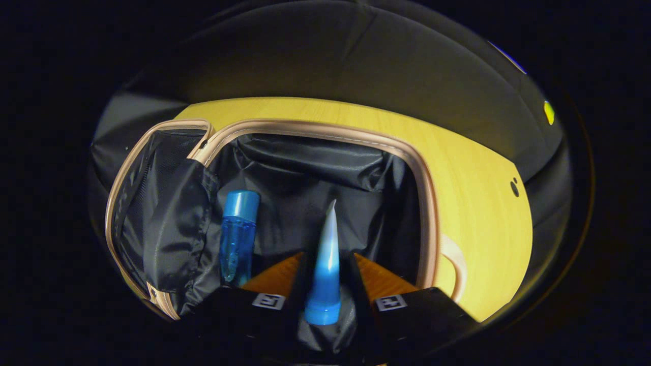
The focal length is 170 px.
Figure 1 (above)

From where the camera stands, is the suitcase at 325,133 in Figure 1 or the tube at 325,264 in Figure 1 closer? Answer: the tube
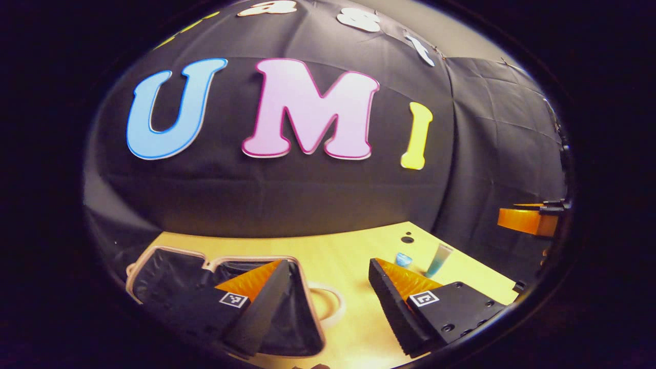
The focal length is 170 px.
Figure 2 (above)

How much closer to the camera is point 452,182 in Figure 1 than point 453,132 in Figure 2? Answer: 37.2 centimeters
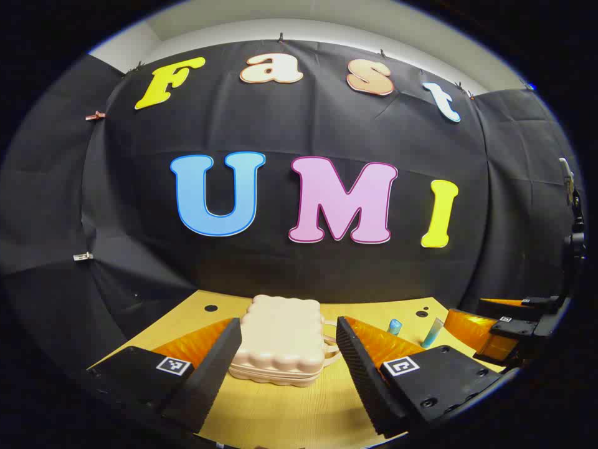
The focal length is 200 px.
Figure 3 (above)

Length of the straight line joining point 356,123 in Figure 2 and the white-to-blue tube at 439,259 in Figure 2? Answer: ~48.3 centimeters
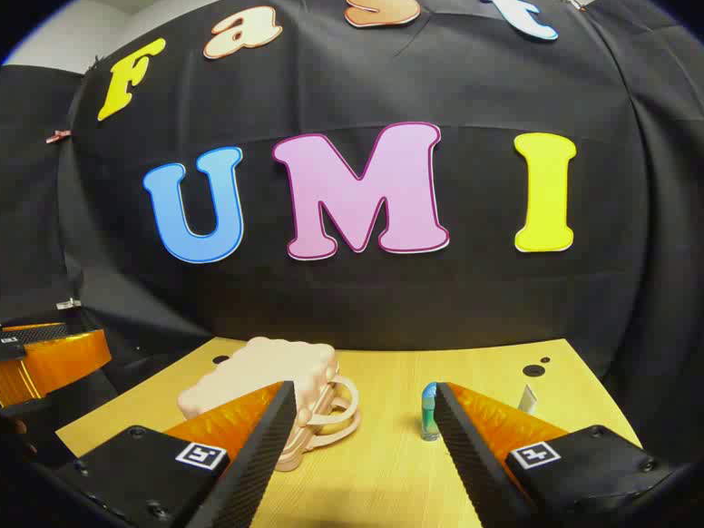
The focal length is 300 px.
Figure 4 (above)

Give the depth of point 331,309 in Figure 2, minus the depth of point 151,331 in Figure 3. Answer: -15.9 centimeters
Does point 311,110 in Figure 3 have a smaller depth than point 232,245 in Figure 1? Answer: no
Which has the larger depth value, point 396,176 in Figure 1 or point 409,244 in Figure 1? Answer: point 396,176 in Figure 1
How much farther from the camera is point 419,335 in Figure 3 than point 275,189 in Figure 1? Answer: 31.3 centimeters
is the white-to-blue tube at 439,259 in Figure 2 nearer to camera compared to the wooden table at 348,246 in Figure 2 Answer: yes
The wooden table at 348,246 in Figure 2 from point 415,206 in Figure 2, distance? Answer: ~38.1 centimeters
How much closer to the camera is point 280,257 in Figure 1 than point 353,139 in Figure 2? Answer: 28.8 centimeters
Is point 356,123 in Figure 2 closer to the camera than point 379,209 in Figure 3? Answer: yes
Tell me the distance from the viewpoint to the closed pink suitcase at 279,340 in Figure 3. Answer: ~35.9 centimeters
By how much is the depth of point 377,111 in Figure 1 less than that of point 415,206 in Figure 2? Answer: 37.4 centimeters
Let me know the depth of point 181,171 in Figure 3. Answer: ~58.2 centimeters
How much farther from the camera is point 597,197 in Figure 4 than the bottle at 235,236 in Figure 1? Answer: 37.9 centimeters
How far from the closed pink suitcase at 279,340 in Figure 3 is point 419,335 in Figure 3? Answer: ~51.3 centimeters
